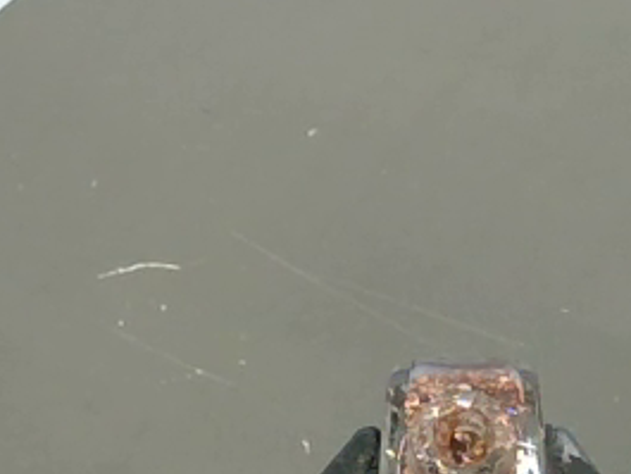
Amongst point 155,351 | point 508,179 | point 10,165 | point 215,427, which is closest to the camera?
point 215,427

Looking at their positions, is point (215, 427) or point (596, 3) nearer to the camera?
point (215, 427)

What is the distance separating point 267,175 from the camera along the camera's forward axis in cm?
51.9

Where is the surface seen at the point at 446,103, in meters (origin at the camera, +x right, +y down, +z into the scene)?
(0.075, -0.075, 0.532)

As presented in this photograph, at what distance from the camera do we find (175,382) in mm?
450

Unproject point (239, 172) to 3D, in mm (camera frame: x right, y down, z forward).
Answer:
(-40, -34, 522)

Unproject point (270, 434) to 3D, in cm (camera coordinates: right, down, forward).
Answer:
(-2.0, 9.0, 42.6)

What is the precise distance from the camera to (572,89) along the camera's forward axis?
527 millimetres

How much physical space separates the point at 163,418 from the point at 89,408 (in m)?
0.036

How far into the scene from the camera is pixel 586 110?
1.691ft

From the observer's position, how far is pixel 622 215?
46.9 cm

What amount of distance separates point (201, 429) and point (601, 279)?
20.5 centimetres

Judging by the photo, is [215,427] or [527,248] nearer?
[215,427]

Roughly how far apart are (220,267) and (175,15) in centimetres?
19.6

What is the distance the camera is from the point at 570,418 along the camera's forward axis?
16.04 inches

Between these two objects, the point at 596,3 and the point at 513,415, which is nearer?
the point at 513,415

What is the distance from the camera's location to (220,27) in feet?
1.948

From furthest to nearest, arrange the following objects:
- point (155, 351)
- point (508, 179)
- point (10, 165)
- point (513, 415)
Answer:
point (10, 165) → point (508, 179) → point (155, 351) → point (513, 415)

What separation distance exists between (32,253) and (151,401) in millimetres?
115

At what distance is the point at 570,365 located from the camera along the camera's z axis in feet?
1.389

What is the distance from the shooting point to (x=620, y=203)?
47.5 centimetres

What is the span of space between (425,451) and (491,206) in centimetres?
38.0

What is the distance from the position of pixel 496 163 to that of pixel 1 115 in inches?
11.23
